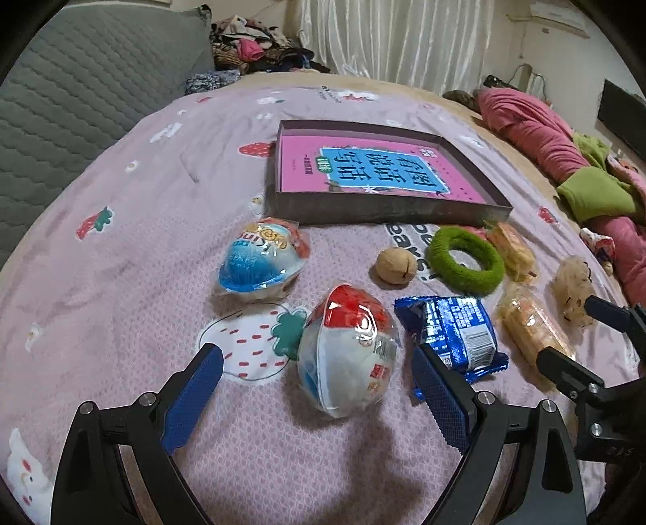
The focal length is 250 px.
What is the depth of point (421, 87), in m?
1.998
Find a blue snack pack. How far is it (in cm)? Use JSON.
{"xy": [454, 335], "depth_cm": 13.9}
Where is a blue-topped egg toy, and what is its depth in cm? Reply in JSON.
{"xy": [262, 259], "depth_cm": 14.8}
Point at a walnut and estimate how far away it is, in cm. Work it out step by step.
Pixel: (395, 267)
Edges: (374, 263), (417, 269)
Span in pixels = sqrt((417 - 374)**2 + (269 - 263)**2) = 43 px
Actual span ~ 3.4 cm
Distance = focal length * actual span / span in pixels = 250 * 3.4 / 43 = 19.8 cm
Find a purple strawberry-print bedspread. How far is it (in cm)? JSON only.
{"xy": [133, 226], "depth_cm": 20.7}
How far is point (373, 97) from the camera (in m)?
0.639
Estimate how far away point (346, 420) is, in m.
0.123
